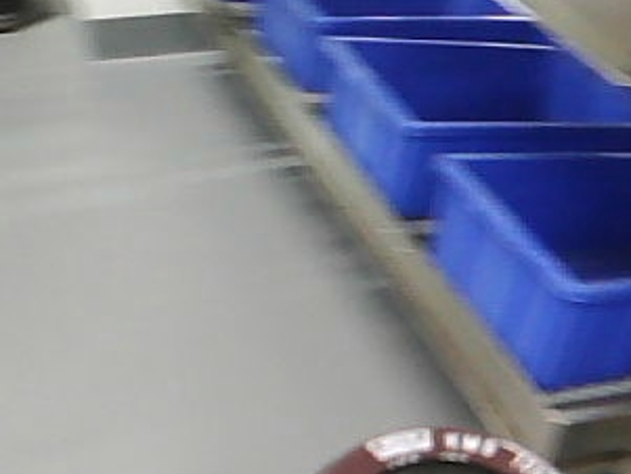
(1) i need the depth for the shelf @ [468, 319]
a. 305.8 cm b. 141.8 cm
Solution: b
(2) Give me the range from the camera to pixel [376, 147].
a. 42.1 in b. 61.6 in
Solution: b
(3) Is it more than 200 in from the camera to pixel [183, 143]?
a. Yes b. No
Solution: b
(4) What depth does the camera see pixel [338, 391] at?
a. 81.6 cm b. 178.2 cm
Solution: b
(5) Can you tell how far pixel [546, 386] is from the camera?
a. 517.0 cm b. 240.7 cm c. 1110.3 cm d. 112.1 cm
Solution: d
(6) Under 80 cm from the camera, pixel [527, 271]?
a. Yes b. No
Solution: b
